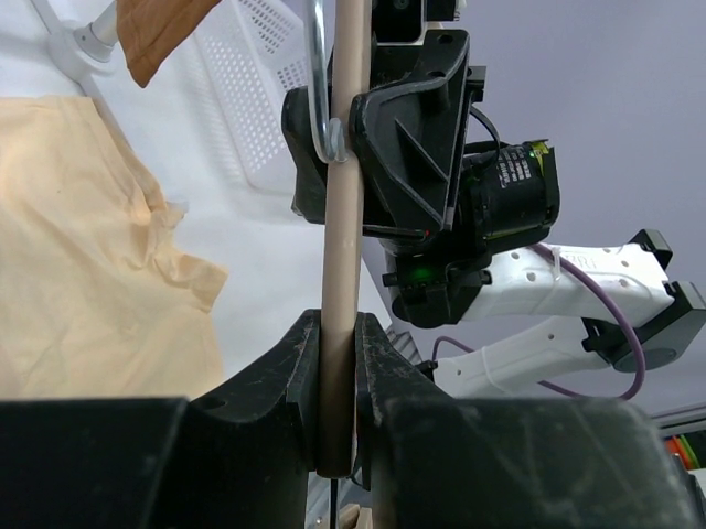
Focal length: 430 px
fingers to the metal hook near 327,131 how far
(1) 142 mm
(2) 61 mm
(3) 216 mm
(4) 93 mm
2
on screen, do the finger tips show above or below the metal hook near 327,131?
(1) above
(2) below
2
